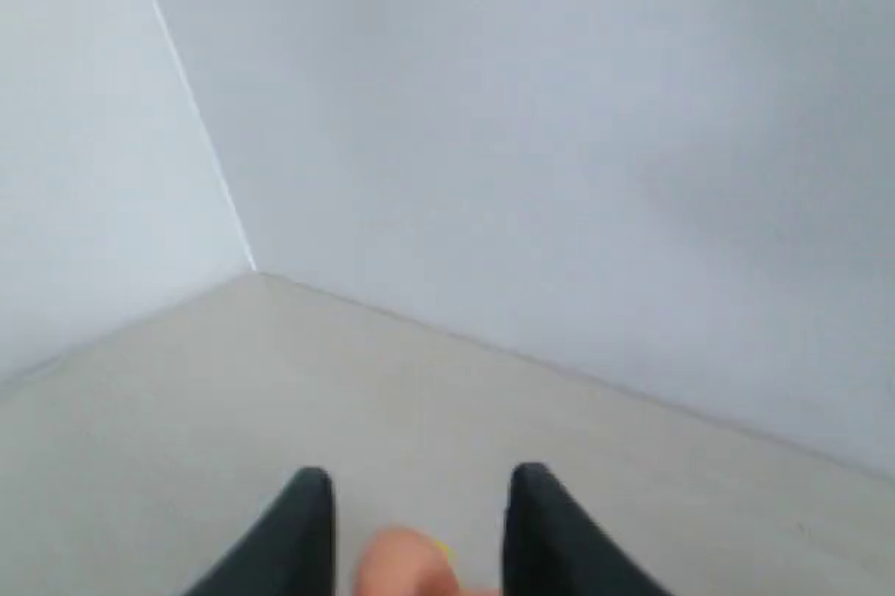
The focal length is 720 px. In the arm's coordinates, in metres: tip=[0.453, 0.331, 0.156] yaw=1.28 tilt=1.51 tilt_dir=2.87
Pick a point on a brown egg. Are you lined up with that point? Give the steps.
Brown egg: at (405, 580)
Going straight down, the gripper lands: below the picture
Offset right in the picture: about -0.031 m
Offset up in the picture: about 0.109 m
Picture right, in the arm's axes = (cos(yaw), sin(yaw)) = (cos(1.28), sin(1.28)) = (0.287, 0.958)
Picture up, in the arm's axes = (-sin(yaw), cos(yaw)) = (-0.958, 0.287)
Move = offset right * picture right + offset up * picture up = -0.031 * (0.287, 0.958) + 0.109 * (-0.958, 0.287) = (-0.113, 0.002) m
Target = tip + move = (0.453, 0.331) + (-0.113, 0.002) = (0.340, 0.333) m
Distance to move = sqrt((-0.113)^2 + 0.002^2) = 0.113 m
Lined up (within 0.02 m)? 0.113 >= 0.02, so no
